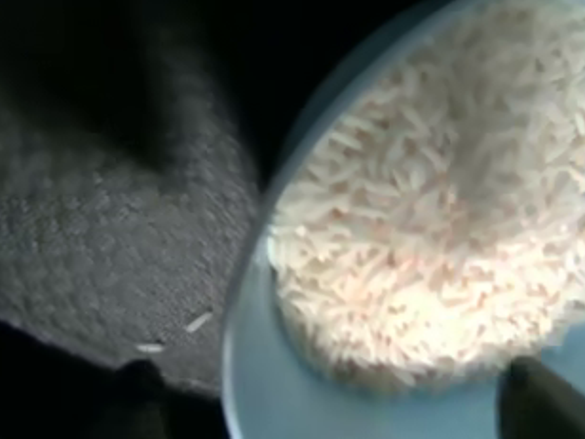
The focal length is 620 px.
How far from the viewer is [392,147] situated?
0.379ft

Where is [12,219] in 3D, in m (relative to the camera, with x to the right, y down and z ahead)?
(-0.054, 0.000, 0.122)

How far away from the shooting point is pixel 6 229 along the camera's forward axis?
12.3cm

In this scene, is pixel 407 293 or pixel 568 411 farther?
pixel 407 293

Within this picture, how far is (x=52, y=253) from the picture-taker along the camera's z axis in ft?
0.42

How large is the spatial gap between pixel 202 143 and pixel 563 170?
0.07 m

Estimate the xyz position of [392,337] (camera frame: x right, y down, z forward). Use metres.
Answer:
(0.022, 0.025, 0.134)

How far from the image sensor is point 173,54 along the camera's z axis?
0.11 m

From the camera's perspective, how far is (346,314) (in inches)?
5.07

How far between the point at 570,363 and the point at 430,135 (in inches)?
2.76

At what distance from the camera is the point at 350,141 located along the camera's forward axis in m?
0.11

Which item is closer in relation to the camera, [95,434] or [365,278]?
[95,434]

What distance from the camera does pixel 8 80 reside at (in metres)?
0.11

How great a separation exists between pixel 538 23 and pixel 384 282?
0.194ft

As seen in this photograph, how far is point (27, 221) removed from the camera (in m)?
0.12

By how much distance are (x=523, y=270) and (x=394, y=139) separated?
0.05 m

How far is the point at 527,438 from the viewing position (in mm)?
84

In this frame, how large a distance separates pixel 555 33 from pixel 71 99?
0.09m

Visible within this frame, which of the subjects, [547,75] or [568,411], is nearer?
[568,411]

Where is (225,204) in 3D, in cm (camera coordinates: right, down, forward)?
(-1.3, -0.3, 12.6)

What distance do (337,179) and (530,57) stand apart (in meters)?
0.04
